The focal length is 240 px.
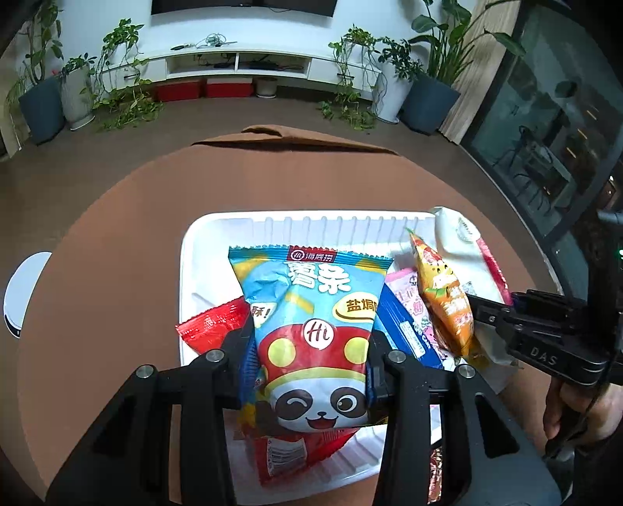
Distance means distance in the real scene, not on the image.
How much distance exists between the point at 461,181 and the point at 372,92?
0.948 m

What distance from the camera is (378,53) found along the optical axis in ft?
4.181

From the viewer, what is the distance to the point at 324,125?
133.9 cm

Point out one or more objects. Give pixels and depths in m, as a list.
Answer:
- white tray [187, 273]: 0.151 m
- round table [117, 234]: 0.189 m
- blue panda snack bag [312, 331]: 0.084 m

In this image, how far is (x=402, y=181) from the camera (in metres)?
0.331

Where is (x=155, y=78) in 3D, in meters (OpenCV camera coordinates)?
(-0.936, -1.073, 1.010)

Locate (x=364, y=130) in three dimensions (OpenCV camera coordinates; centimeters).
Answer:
(40.2, -78.9, 144.1)

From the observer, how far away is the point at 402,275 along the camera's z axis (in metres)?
0.179

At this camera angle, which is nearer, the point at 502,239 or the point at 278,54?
the point at 502,239

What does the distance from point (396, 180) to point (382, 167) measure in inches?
1.22

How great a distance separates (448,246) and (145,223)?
0.931 ft

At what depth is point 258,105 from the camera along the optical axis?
1.348 meters

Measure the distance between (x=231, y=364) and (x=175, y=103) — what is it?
1.771 meters

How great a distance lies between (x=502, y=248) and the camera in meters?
0.305

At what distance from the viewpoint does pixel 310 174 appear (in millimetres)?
292

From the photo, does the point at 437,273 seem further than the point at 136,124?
No

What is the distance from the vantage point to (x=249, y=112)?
1.269 meters
